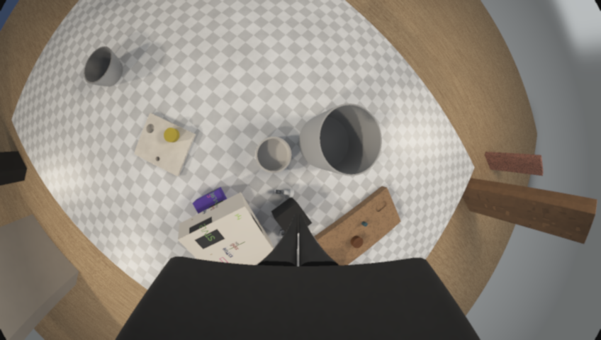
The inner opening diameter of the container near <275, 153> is 5 cm.
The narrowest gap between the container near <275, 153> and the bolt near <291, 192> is 3 cm.
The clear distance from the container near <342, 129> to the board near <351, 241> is 9 cm.
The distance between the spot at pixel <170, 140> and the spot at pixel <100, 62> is 24 cm.
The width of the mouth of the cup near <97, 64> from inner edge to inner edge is 6 cm.
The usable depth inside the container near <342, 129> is 10 cm.
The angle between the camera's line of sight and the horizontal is 74°.
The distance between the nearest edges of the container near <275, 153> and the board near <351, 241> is 14 cm.
